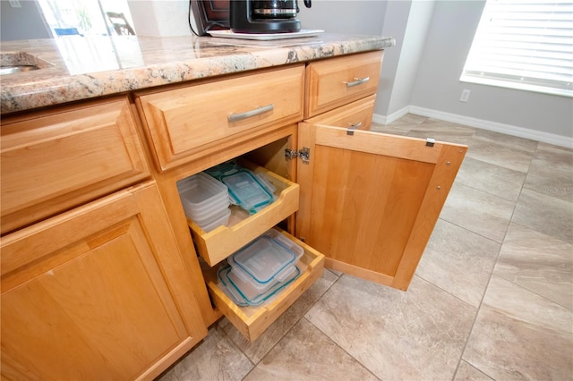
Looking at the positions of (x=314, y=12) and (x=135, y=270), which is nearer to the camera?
(x=135, y=270)

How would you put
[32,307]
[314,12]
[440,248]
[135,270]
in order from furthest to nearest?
[314,12] > [440,248] > [135,270] > [32,307]

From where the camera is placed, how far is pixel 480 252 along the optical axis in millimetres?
1237

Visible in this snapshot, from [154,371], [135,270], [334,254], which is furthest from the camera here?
[334,254]

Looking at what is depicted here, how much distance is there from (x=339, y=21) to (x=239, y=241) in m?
2.36

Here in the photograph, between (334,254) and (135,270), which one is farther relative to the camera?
(334,254)

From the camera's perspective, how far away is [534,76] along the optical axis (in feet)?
7.04

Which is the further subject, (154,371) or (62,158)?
(154,371)

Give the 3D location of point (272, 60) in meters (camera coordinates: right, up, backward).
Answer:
(-0.03, 0.30, -0.59)

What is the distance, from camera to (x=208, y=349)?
2.90 ft

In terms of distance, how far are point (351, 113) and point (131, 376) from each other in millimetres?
1061

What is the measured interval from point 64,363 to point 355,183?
83cm

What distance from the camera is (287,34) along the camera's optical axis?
0.75 metres

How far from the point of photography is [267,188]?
37.2 inches

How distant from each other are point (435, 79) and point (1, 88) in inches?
119

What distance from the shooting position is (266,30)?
75cm

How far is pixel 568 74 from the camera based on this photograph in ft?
6.63

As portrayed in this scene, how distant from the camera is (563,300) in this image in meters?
1.02

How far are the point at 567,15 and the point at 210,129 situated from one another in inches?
114

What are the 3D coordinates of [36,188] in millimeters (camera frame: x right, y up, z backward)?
(-382, 3, -388)

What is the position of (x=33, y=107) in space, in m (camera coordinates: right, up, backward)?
(-0.35, 0.11, -0.35)

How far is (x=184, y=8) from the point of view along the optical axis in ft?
3.36

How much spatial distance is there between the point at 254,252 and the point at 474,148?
82.5 inches
